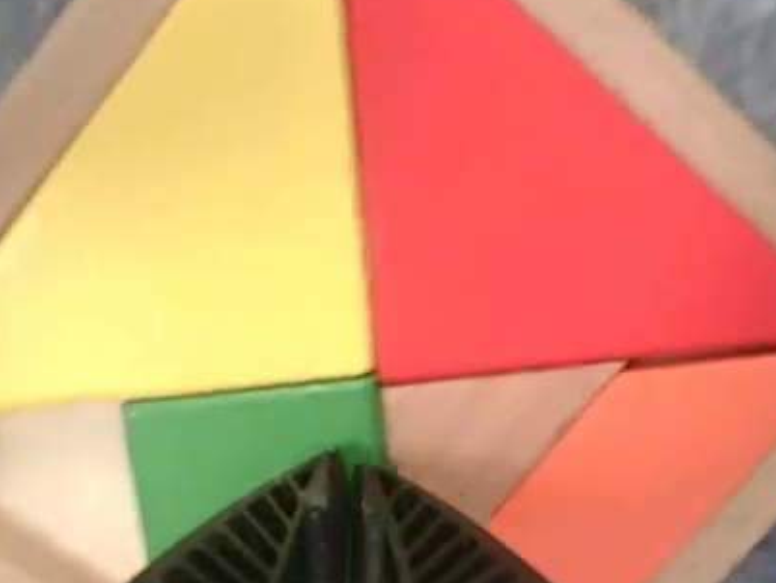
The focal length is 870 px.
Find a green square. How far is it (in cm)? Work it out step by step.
Location: (234, 458)
Endpoints: (134, 481), (382, 435)
Apparent span = √((382 − 134)² + (481 − 435)²) = 252 px
Real span ≈ 3.5 cm
Distance from the camera = focal length × real span ÷ apparent span = 870 × 3.5 ÷ 252 = 12.1 cm
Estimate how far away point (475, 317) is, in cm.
11.7
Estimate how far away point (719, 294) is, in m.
0.117
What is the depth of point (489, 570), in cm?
9.9
